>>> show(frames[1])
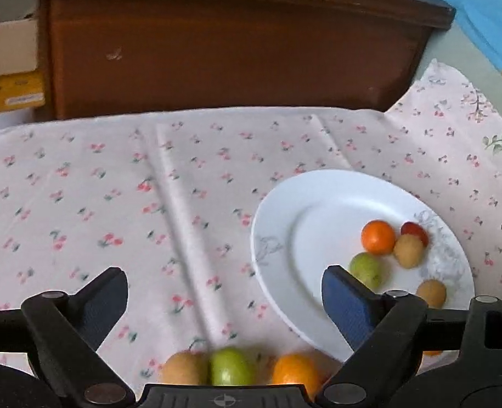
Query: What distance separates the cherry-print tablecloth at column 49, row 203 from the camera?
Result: 12.2 inches.
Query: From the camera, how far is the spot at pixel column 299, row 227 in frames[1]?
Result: 13.5 inches.
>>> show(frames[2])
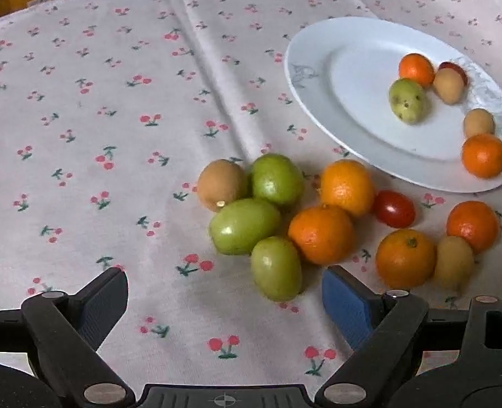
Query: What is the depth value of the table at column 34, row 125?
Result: 9.7 inches.
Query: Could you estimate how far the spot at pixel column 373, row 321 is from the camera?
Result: 4.1 inches.
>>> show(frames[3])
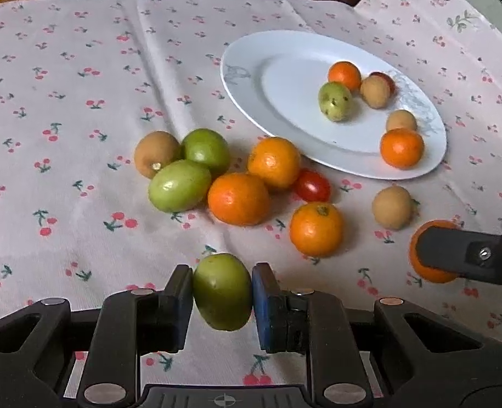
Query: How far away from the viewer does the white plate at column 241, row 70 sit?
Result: 12.6 inches.
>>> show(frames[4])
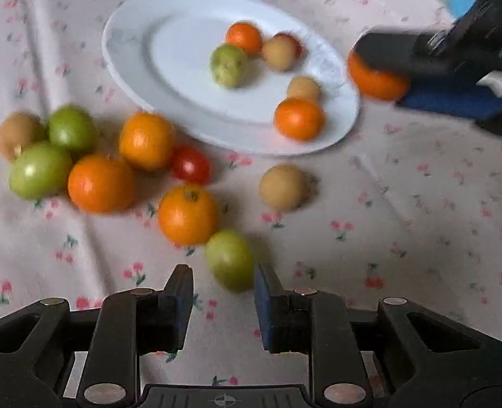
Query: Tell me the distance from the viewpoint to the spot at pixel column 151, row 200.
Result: 8.4 inches.
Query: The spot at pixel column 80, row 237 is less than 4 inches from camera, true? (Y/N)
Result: N.
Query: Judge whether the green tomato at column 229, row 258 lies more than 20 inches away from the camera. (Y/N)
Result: N.
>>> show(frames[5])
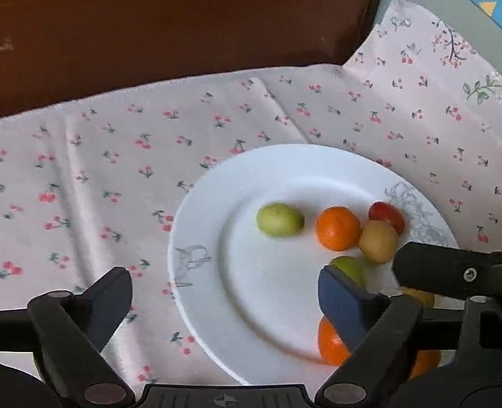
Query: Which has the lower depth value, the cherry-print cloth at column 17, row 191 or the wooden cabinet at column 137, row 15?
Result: The cherry-print cloth.
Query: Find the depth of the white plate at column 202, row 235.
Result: 10.1 inches.
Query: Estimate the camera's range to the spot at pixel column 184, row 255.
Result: 9.5 inches.
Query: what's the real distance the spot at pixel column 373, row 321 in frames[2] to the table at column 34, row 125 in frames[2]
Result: 9.6 inches.
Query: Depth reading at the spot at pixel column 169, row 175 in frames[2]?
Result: 9.2 inches.
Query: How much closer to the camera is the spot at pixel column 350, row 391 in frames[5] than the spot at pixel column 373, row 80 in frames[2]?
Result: 9.4 inches.
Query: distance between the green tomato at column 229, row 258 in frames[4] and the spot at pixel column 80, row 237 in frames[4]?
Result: 2.9 inches.
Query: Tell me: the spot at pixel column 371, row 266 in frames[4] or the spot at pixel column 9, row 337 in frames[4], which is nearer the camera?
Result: The spot at pixel column 9, row 337 in frames[4].
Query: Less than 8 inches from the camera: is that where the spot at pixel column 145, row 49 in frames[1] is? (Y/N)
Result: N.
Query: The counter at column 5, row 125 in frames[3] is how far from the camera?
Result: 9.5 inches.
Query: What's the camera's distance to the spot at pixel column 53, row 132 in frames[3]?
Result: 9.7 inches.
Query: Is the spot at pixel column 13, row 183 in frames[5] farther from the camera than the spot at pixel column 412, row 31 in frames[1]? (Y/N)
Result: N.
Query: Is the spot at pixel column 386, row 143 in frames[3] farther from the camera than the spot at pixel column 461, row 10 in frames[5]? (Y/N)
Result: N.
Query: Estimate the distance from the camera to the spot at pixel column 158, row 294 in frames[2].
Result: 7.5 inches.
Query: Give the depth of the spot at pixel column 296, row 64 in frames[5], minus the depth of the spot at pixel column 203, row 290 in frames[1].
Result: 5.4 inches.
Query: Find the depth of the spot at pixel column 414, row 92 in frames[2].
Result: 10.4 inches.
